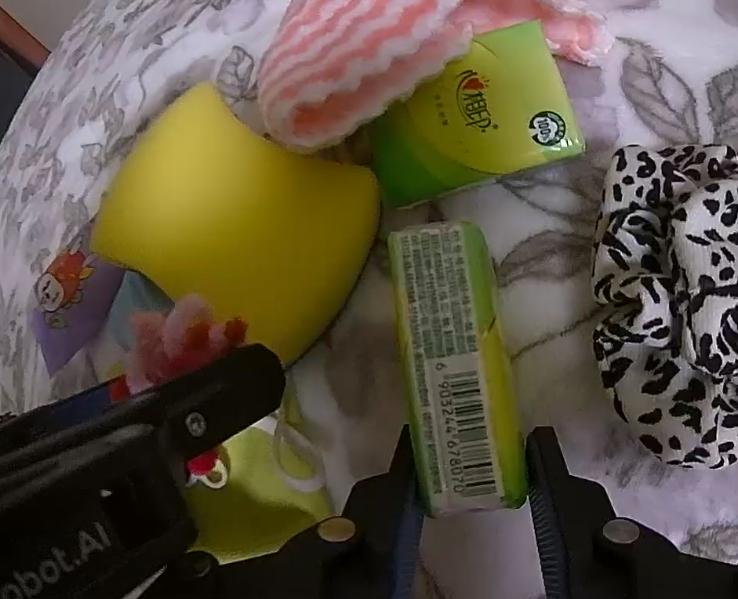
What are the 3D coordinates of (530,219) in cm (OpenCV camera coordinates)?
(5.0, -2.5, 14.4)

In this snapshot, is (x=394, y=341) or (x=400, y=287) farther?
(x=394, y=341)

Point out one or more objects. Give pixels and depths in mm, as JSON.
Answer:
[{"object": "leopard-print scrunchie", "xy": [692, 302], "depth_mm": 84}]

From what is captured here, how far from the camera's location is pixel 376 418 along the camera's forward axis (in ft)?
0.491

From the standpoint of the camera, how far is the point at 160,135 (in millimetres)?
162

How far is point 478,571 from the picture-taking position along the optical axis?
0.400 feet

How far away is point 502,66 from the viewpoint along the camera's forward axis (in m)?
0.129

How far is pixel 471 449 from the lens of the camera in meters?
0.089

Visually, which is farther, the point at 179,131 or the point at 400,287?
the point at 179,131

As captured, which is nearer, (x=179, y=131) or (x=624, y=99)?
(x=624, y=99)

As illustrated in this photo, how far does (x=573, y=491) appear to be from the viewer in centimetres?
8.4

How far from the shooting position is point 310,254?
0.140m

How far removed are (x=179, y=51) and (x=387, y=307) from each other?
0.799 feet

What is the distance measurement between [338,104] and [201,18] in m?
0.251

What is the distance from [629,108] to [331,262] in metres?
0.112

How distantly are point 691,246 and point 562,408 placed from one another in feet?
0.193

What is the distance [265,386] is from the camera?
0.123m

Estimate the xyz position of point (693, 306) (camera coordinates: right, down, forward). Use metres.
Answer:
(0.066, 0.001, 0.083)
